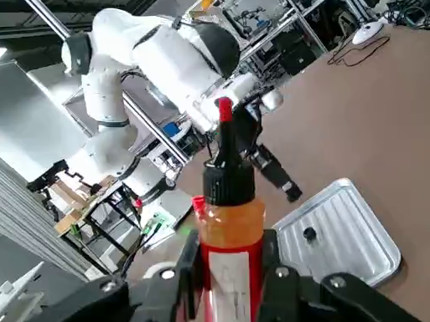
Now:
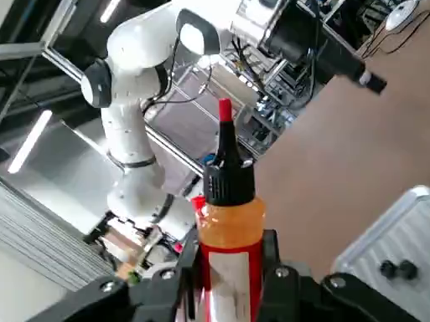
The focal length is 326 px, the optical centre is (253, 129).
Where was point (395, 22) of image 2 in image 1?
[360, 38]
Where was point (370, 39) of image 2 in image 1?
[337, 48]
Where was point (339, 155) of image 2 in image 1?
[291, 145]
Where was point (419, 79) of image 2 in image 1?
[365, 96]
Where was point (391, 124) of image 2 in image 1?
[336, 128]
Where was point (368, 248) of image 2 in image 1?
[299, 218]
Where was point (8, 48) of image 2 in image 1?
out of view
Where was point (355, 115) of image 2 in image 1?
[311, 114]
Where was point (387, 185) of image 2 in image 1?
[323, 175]
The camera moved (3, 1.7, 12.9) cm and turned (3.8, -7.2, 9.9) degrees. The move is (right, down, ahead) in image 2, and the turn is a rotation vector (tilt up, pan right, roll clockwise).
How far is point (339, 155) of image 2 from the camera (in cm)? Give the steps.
Same point in image 1: (291, 145)
Lens distortion: small
Without the rotation = (291, 145) rotated by (-3.8, 7.2, -9.9) degrees = (338, 157)
Parallax in y = 157 - 155 = 2 px, too small to triangulate
Depth by eye: about 82.3 cm
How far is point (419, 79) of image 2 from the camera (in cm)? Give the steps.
Same point in image 1: (365, 96)
Lens distortion: small
Without the rotation = (365, 96) rotated by (-3.8, 7.2, -9.9) degrees = (406, 93)
Parallax in y = 93 - 79 = 14 px
Pixels from centre = 93 - 129 = -36 px
Depth = (focal length * move down - pixels from centre * move ahead) / parallax = (326 * 1.7 - (-36) * 12.9) / 14 = (554.2 - (-464.4)) / 14 = 1018.6 / 14 = 72.8 cm
